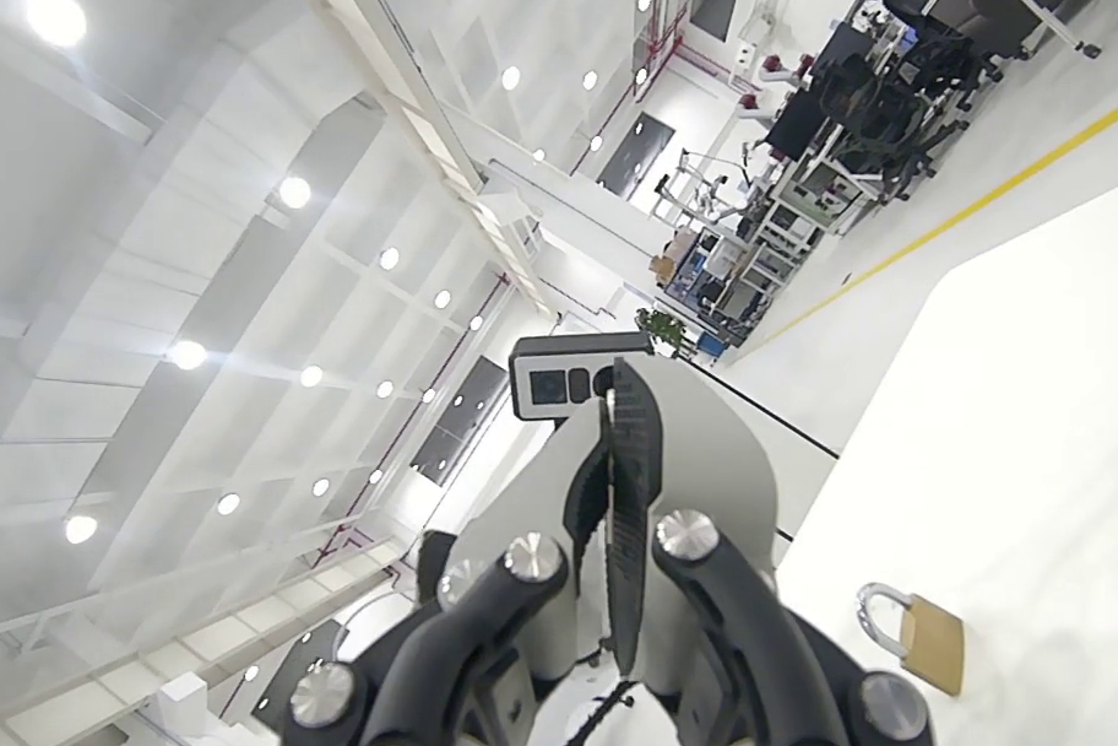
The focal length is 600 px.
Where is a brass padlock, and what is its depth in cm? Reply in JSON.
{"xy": [932, 643], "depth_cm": 31.0}
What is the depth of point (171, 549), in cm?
482.2
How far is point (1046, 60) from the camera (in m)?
3.042
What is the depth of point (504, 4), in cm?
455.5
